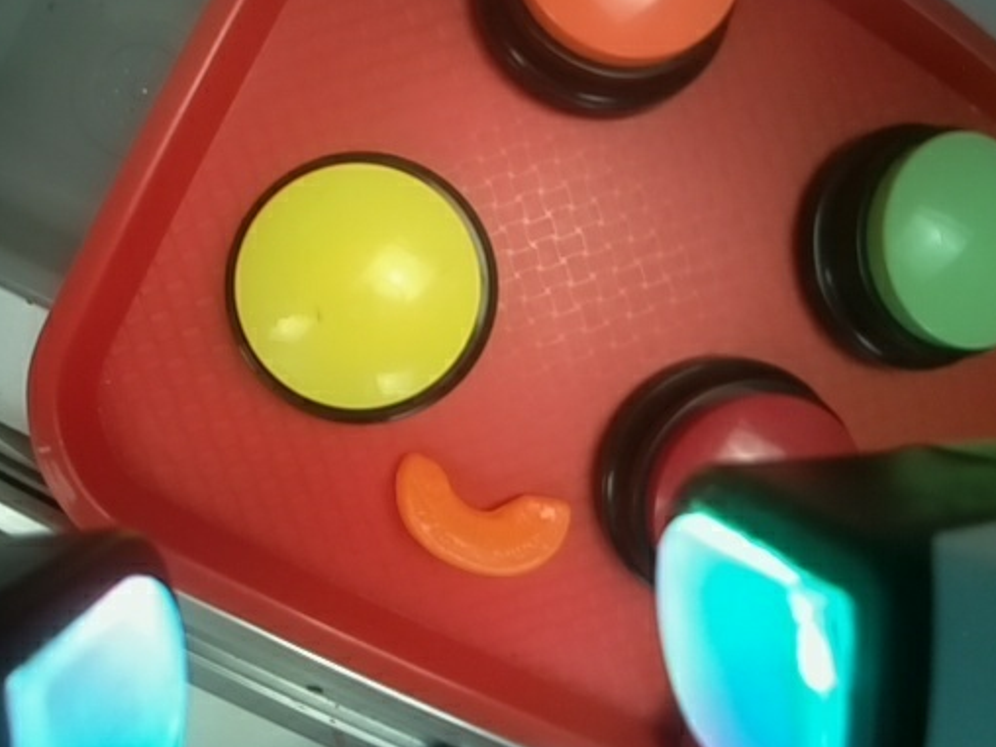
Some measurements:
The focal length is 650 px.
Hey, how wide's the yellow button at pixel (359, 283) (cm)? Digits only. 7.6
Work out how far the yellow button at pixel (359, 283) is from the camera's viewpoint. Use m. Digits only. 0.177
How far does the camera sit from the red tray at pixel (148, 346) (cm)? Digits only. 21.1
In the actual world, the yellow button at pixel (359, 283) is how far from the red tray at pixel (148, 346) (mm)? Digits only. 83
